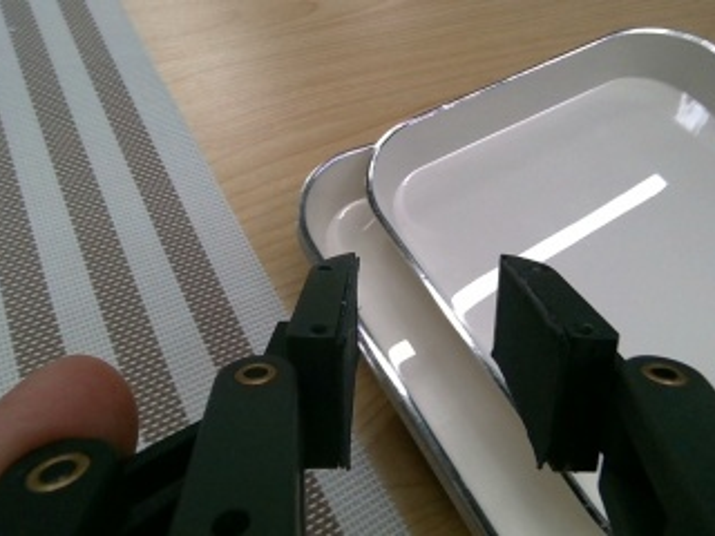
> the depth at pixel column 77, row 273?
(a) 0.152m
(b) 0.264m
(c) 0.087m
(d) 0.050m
a
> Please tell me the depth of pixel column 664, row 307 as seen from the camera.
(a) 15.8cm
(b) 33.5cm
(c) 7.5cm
a
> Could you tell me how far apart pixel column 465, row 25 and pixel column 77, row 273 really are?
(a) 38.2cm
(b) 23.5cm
b
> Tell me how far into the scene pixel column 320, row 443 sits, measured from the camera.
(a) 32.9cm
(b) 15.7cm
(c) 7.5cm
c
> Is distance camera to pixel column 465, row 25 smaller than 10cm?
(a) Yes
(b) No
b
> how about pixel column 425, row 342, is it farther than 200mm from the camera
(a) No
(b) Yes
a
